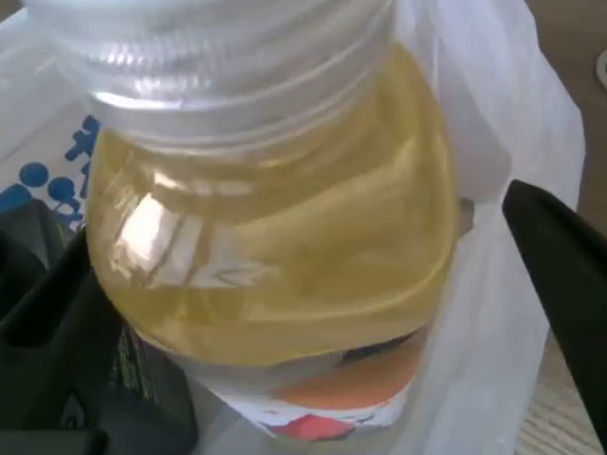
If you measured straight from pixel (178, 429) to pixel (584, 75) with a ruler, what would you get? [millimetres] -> 305 mm
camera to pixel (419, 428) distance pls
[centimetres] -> 15.2 cm
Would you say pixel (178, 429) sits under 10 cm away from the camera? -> no
